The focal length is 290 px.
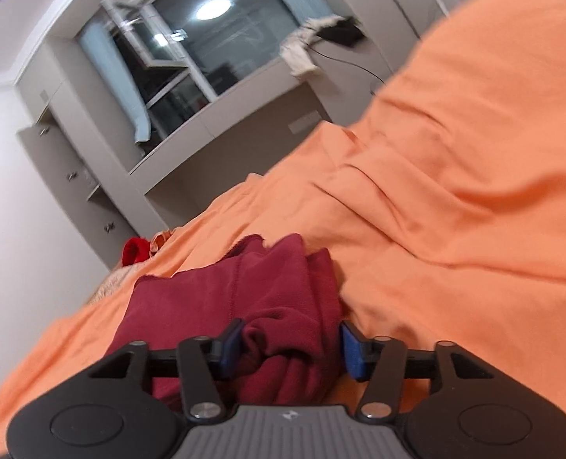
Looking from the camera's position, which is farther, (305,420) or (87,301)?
(87,301)

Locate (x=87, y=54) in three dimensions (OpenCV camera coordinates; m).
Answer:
(-1.749, -1.626, 1.821)

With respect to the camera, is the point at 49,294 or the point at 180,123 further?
the point at 180,123

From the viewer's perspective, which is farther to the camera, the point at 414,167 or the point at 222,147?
the point at 222,147

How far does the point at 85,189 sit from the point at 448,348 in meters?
2.61

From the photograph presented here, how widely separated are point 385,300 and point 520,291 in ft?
0.26

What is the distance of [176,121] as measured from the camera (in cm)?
239.0

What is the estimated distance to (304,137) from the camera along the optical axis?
84.75 inches

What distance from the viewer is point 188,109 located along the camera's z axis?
234.4cm

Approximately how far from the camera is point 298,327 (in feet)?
0.39

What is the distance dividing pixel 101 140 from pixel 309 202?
6.772 ft

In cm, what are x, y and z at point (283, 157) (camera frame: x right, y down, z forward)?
(-0.1, -57.0, 225.0)

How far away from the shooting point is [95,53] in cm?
182.3

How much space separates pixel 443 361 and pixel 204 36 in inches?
110.30

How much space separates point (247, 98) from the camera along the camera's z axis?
160.2 cm

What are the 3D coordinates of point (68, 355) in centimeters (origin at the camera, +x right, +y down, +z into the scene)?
(-53.6, 29.3, 52.5)

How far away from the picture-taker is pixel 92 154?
180.4cm

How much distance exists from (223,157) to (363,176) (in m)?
2.13

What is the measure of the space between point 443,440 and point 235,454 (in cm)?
4.3

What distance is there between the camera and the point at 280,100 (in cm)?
204.9

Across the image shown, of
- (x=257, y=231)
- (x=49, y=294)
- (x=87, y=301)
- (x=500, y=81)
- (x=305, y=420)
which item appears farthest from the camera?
(x=49, y=294)

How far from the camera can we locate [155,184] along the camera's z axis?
6.200 ft

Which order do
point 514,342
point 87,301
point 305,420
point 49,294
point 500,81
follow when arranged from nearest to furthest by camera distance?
point 305,420
point 514,342
point 500,81
point 87,301
point 49,294
